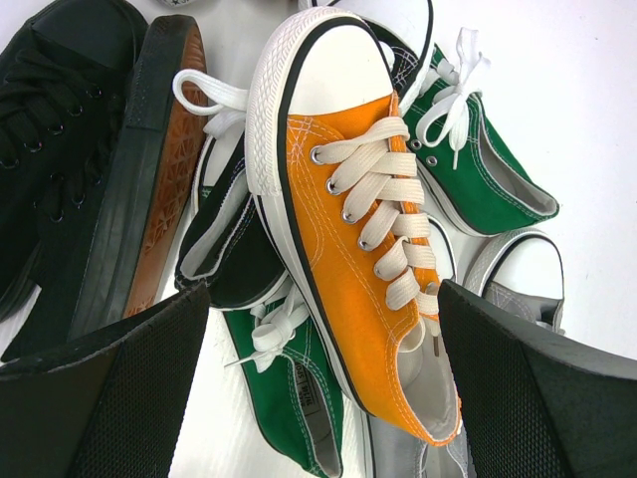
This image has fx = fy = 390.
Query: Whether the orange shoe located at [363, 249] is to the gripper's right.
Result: yes
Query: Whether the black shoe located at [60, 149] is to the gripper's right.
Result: no
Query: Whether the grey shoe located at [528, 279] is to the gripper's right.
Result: yes
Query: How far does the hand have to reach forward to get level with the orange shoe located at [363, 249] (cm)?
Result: I'd say 4.4 cm.
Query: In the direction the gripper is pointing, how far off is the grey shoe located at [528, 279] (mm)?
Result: 95 mm ahead.
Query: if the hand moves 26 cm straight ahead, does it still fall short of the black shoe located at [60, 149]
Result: no
